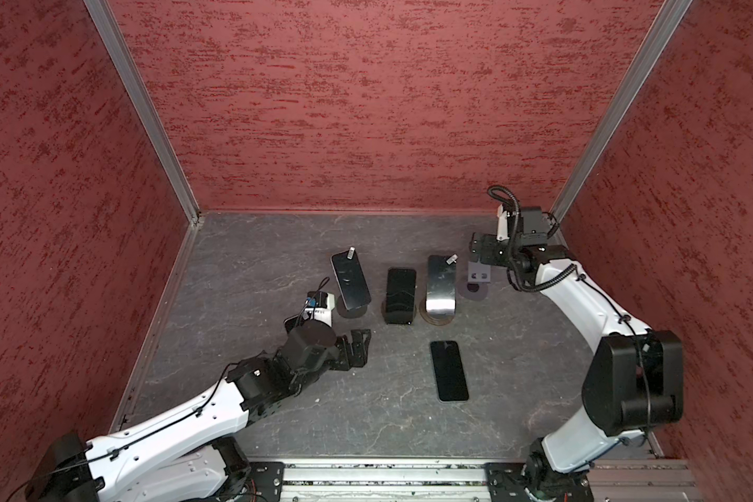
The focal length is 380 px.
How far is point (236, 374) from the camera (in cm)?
55.2
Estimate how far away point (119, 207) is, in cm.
88.7
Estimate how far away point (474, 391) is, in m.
0.88
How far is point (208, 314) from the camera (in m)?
1.00
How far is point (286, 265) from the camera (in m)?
1.11
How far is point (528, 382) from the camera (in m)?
0.90
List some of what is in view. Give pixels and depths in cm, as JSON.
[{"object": "white-edged black phone", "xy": [452, 386], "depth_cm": 87.3}, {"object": "black phone on wooden stand", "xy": [400, 289], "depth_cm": 94.4}, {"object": "wooden base metal stand", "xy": [439, 317], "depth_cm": 98.6}, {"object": "purple phone on stand", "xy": [350, 274], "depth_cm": 96.2}, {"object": "grey round phone stand", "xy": [342, 309], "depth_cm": 95.3}]
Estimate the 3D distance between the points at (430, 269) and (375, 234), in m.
0.28
